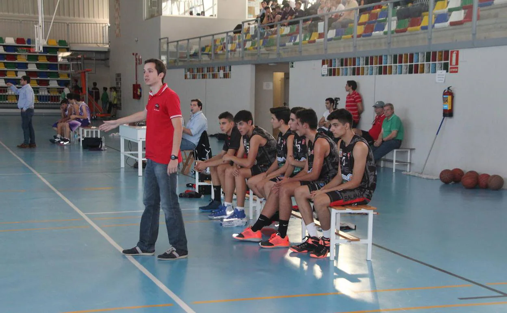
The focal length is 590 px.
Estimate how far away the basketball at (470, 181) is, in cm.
1005.5
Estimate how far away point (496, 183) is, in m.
9.852
